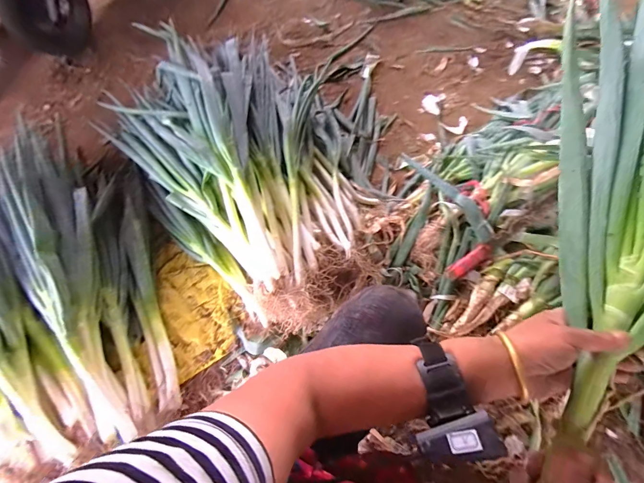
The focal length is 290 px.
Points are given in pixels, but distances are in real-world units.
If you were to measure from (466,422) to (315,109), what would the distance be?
1.143 m

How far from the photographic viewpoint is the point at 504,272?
0.763 meters

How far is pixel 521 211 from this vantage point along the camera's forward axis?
0.766m

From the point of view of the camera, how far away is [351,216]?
34.46 inches

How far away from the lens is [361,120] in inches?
43.85

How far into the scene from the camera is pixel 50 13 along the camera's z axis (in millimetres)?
1141

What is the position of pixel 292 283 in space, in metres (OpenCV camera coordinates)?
(-0.075, 0.108, 0.734)

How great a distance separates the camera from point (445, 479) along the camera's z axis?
0.681 meters

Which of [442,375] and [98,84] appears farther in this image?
[98,84]

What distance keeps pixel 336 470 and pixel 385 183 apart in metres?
0.836

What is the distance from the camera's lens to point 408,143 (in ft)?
3.570

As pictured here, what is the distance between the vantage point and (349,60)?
1291mm

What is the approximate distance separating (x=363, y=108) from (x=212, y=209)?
0.722 metres

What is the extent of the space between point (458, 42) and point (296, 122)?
0.981 metres

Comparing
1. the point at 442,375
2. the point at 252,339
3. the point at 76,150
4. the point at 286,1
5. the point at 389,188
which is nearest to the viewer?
the point at 442,375

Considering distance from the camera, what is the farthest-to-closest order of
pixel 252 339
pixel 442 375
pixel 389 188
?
pixel 389 188 > pixel 252 339 > pixel 442 375

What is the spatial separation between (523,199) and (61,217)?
128.6 centimetres

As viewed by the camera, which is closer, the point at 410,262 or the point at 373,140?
the point at 410,262

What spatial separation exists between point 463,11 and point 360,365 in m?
1.823

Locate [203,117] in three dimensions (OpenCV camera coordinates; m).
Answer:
(-0.328, -0.343, 0.794)

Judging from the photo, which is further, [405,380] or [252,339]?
[252,339]

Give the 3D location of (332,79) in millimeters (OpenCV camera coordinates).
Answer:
(44, -696, 1238)

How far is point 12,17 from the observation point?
1.068 meters
